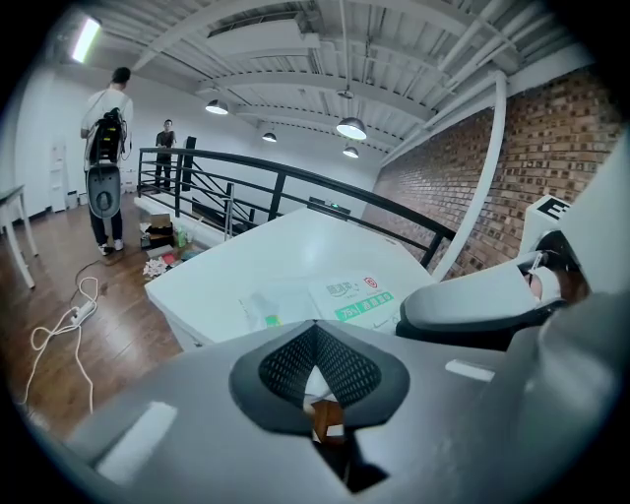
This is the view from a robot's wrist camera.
Is pixel (x=384, y=133) farther from the camera than pixel (x=391, y=123)? Answer: Yes.
How far into the scene is pixel (x=243, y=243), counting from the camera, in m? Number only. Answer: 0.31
Order pixel (x=209, y=161) and pixel (x=448, y=207) by distance to the camera: which is closest? Answer: pixel (x=448, y=207)
Which is at less depth: pixel (x=182, y=248) or pixel (x=298, y=152)? Answer: pixel (x=182, y=248)
